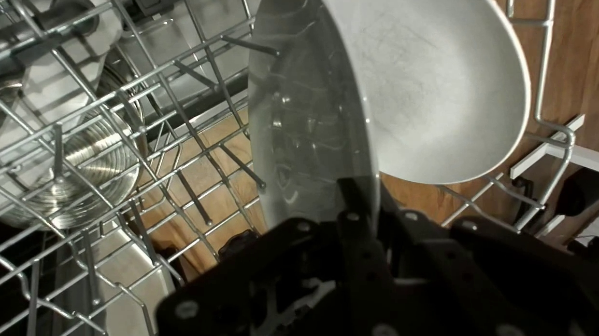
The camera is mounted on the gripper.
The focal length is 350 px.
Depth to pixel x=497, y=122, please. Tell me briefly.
Around 8.5 inches.

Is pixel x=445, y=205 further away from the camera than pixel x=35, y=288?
Yes

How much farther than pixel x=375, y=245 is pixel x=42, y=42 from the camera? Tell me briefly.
3.9 inches farther.

